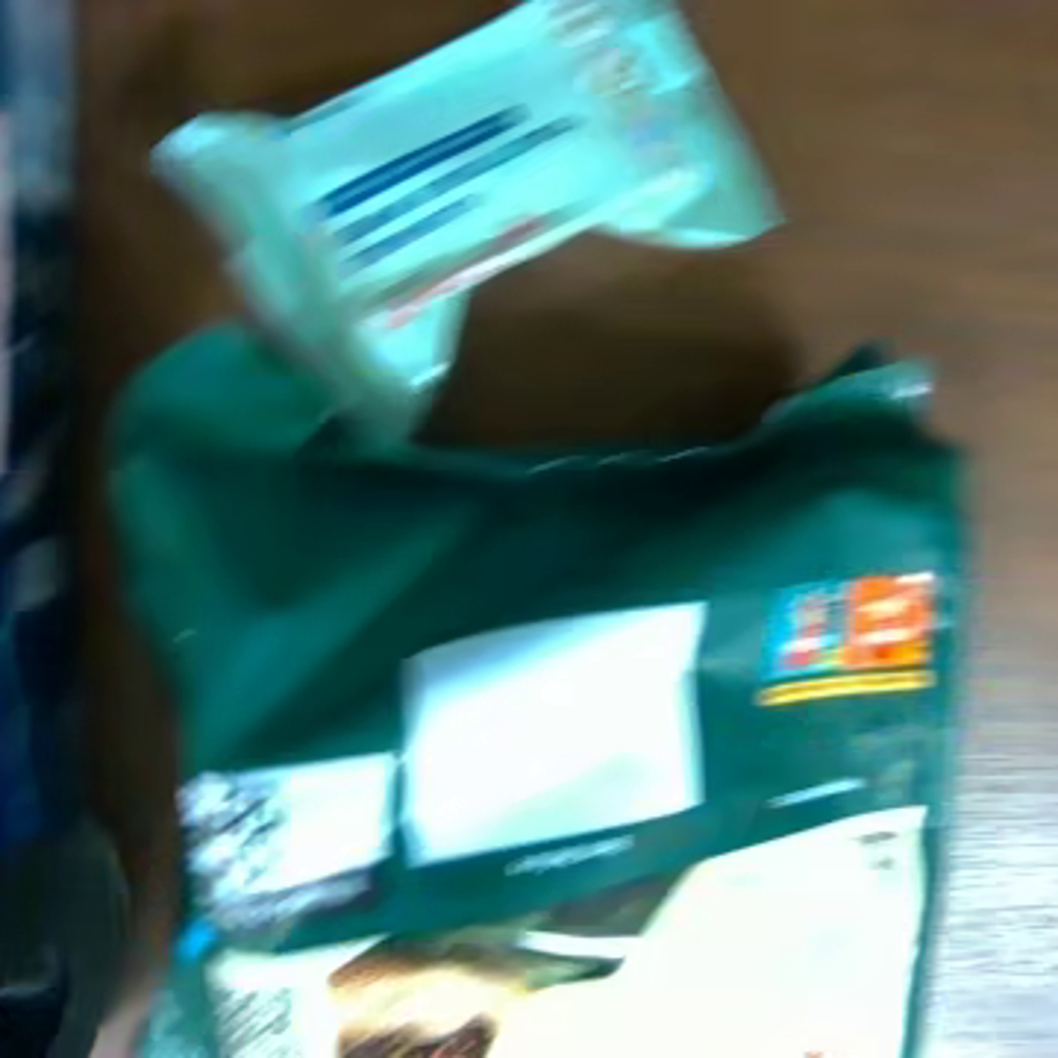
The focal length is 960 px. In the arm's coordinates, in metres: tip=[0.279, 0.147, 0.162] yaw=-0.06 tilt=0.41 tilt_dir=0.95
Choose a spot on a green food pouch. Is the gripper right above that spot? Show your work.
Green food pouch: pixel (565, 674)
Spot straight below the gripper: (511, 650)
Error right in the picture ≈ 0.011 m
Error up in the picture ≈ -0.005 m
Picture right, in the arm's axes = (cos(yaw), sin(yaw)) = (cos(-0.06), sin(-0.06)) = (0.998, -0.060)
Picture up, in the arm's axes = (-sin(yaw), cos(yaw)) = (0.060, 0.998)
Move = error right · picture right + error up · picture up = 0.011 · (0.998, -0.060) + (-0.005) · (0.060, 0.998) = (0.011, -0.006) m
Goal = tip + move = (0.279, 0.147) + (0.011, -0.006) = (0.290, 0.141) m
Length of the move = √(0.011² + (-0.006)²) = 0.013 m
Lined up (within 0.02 m)? 0.013 < 0.02, so yes
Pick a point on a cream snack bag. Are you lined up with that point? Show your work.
Cream snack bag: pixel (551, 130)
Spot straight below the gripper: (511, 650)
Error right in the picture ≈ 0.014 m
Error up in the picture ≈ 0.110 m
Picture right, in the arm's axes = (cos(yaw), sin(yaw)) = (cos(-0.06), sin(-0.06)) = (0.998, -0.060)
Picture up, in the arm's axes = (-sin(yaw), cos(yaw)) = (0.060, 0.998)
Move = error right · picture right + error up · picture up = 0.014 · (0.998, -0.060) + 0.110 · (0.060, 0.998) = (0.021, 0.109) m
Goal = tip + move = (0.279, 0.147) + (0.021, 0.109) = (0.300, 0.256) m
Length of the move = √(0.021² + 0.109²) = 0.111 m
Lined up (within 0.02 m)? 0.111 ≥ 0.02, so no
